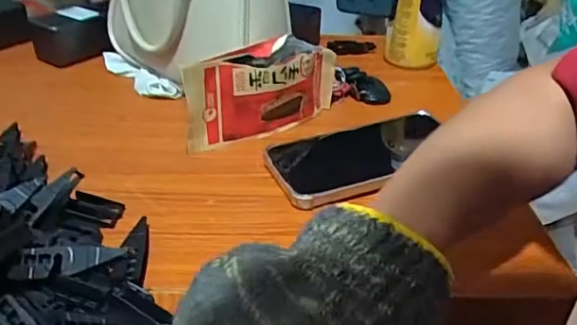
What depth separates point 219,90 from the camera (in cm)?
45.6

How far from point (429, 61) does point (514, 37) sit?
1589 millimetres

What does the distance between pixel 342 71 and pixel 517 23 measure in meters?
1.720

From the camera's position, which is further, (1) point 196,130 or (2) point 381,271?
(1) point 196,130

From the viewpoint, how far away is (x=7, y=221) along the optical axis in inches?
13.51

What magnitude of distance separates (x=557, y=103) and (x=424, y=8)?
36.2 centimetres

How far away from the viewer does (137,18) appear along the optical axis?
0.581 meters

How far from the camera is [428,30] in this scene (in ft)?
2.033

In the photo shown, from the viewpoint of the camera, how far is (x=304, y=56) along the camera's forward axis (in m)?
0.485

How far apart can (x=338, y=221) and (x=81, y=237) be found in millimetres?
220

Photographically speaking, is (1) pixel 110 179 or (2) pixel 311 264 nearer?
(2) pixel 311 264

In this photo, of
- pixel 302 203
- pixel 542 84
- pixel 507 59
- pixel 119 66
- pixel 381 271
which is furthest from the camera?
pixel 507 59

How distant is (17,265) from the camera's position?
283mm

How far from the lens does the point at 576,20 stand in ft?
3.044

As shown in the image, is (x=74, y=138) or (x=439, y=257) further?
(x=74, y=138)

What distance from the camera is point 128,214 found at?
1.285 ft

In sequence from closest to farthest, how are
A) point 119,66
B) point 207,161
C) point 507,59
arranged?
1. point 207,161
2. point 119,66
3. point 507,59

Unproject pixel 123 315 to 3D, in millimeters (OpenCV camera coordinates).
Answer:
(-86, 80, 276)

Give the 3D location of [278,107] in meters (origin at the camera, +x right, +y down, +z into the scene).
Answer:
(-0.009, -0.051, 0.486)

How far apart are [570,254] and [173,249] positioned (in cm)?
56.2

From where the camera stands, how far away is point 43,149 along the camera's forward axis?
46.3cm

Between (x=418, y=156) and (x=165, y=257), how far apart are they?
7.60 inches

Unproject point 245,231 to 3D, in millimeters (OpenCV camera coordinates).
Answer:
(-31, 50, 384)
